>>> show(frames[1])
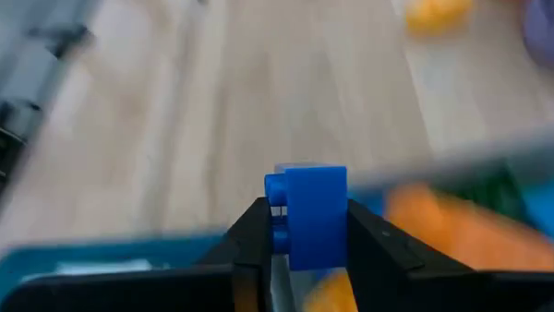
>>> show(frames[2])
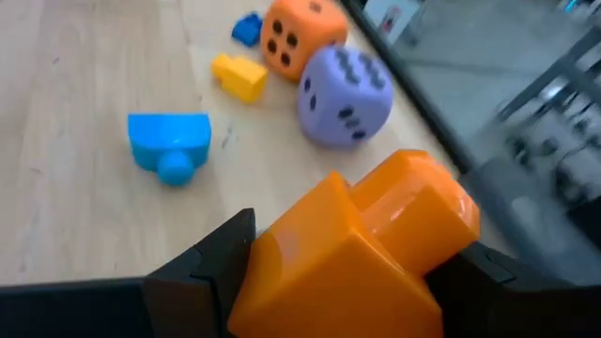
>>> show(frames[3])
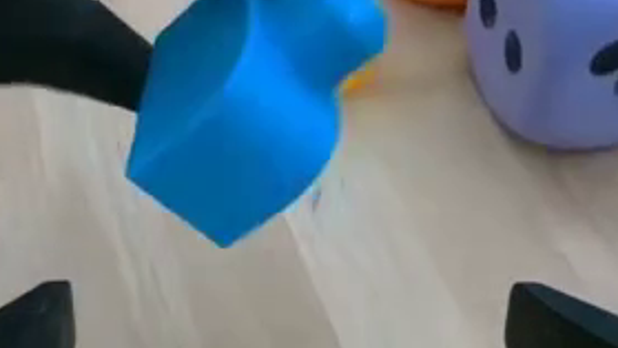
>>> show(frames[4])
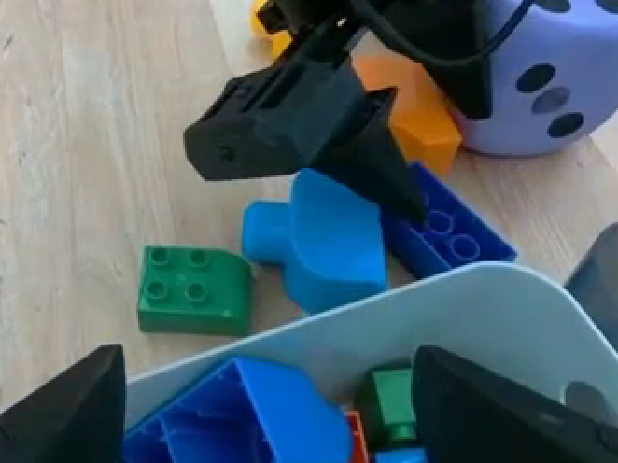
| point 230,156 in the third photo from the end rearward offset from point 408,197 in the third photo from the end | 8.6 inches |
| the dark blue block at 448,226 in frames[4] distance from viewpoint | 11.0 inches |
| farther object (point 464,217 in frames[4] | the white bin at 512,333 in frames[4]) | point 464,217 in frames[4] |
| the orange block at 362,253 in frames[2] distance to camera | 2.5 inches |
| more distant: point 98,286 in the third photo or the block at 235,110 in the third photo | point 98,286 in the third photo |
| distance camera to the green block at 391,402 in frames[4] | 8.3 inches |
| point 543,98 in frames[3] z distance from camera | 11.3 inches |
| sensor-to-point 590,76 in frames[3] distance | 10.8 inches |
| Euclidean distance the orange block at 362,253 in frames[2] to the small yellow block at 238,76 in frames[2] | 11.3 inches |
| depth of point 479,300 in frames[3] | 10.5 inches |
